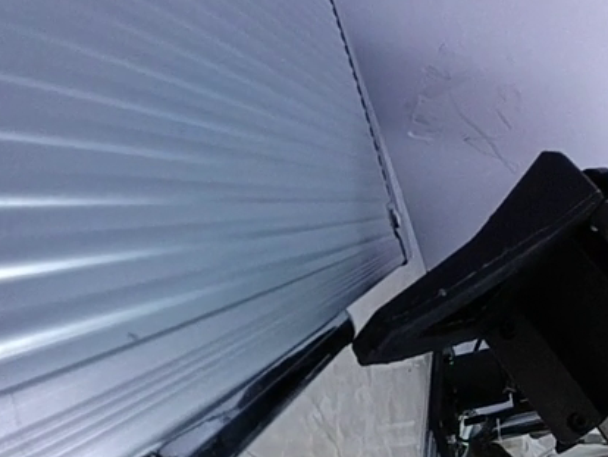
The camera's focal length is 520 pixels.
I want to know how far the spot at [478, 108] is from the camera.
Roughly 24.2 inches

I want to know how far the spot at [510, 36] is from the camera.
Roughly 22.6 inches

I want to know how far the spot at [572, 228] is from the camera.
Roughly 5.3 inches

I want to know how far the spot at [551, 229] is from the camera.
Roughly 4.7 inches

